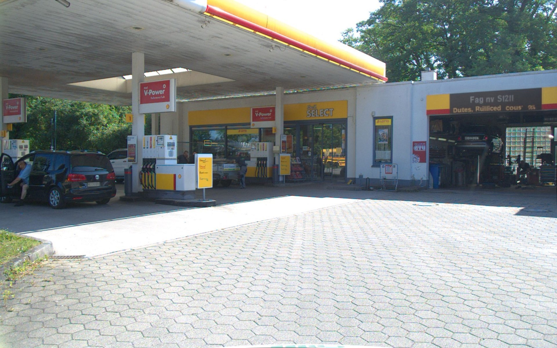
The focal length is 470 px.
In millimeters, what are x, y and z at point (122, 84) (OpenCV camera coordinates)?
(-8687, -4465, 25407)

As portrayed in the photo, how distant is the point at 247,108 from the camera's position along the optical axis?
25.7 m

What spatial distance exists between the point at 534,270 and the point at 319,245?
3369 millimetres

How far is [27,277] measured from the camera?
6095mm

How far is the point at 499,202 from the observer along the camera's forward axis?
583 inches

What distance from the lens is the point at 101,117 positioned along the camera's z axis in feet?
116

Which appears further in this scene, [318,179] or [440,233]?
[318,179]

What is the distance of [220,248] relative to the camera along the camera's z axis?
8.08 m

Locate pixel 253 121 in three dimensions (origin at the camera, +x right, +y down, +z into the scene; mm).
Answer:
(-1494, -2420, 23964)

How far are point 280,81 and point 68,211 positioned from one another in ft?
38.7

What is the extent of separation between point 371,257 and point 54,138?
3396 centimetres

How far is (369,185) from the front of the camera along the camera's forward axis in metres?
20.9

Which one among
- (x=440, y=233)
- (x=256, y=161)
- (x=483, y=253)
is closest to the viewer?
(x=483, y=253)

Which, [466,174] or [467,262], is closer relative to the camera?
[467,262]

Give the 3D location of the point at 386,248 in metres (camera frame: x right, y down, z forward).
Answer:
(1.77, 1.25, 7.99)

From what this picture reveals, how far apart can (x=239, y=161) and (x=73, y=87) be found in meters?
9.28

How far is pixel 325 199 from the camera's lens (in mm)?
16300

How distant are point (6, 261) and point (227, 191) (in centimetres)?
1333

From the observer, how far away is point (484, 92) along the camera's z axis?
19072mm

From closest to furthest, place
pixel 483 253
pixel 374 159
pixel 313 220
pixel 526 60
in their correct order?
pixel 483 253 < pixel 313 220 < pixel 374 159 < pixel 526 60

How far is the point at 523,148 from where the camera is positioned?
2639 centimetres

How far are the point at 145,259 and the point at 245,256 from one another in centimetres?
155

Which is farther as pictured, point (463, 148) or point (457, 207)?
point (463, 148)
